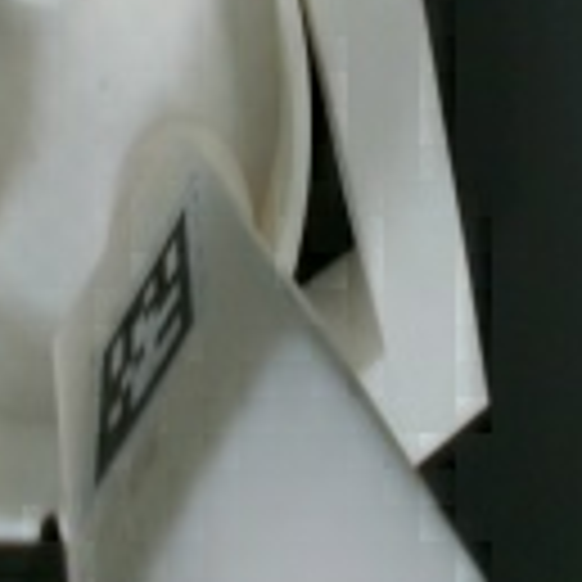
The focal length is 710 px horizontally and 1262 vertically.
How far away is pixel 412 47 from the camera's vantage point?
13.6 centimetres

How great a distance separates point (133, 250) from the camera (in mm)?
124

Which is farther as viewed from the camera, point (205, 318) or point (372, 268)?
point (372, 268)

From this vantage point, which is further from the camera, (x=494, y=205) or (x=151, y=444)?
(x=494, y=205)

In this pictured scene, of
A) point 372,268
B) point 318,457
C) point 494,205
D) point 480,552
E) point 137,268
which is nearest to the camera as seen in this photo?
point 318,457

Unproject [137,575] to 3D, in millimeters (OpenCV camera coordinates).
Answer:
(-17, 18, 83)

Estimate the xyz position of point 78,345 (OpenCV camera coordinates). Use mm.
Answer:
(-37, 5, 127)

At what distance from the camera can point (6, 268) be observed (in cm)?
15.6

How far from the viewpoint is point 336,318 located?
17.0 centimetres

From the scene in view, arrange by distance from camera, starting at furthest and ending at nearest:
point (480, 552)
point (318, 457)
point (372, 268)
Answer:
point (480, 552) → point (372, 268) → point (318, 457)

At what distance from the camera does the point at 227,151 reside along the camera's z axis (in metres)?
0.156

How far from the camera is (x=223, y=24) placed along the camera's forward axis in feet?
0.486

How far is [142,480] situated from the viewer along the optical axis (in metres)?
0.089

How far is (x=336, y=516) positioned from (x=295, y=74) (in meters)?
0.063

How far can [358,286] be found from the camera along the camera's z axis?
0.562 feet

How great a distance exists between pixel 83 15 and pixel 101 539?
74 mm

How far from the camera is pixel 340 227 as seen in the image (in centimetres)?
17.8

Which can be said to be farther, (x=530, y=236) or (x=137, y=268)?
(x=530, y=236)

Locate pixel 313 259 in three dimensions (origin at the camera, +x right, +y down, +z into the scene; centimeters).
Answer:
(0.6, -0.4, 17.9)

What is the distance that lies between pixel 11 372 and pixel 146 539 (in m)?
0.092

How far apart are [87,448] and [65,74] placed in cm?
5.8

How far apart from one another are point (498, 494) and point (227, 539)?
0.149 meters
